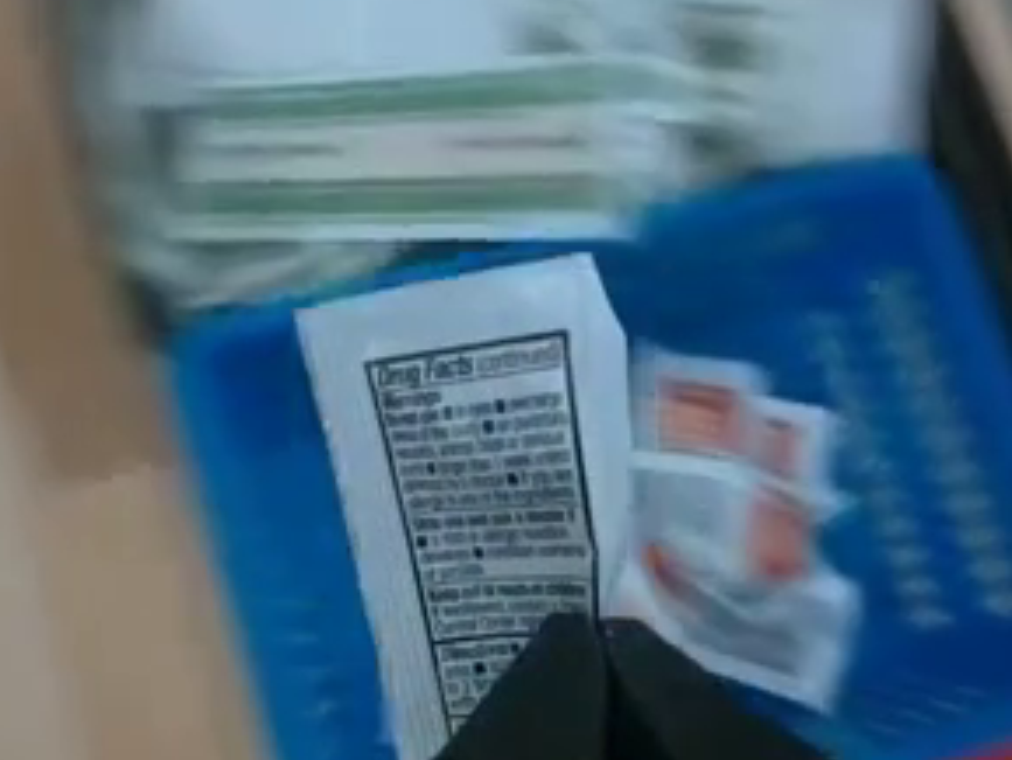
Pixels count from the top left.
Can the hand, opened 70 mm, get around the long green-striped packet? Yes.
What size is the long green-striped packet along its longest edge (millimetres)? 96 mm.
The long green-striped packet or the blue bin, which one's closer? The long green-striped packet.
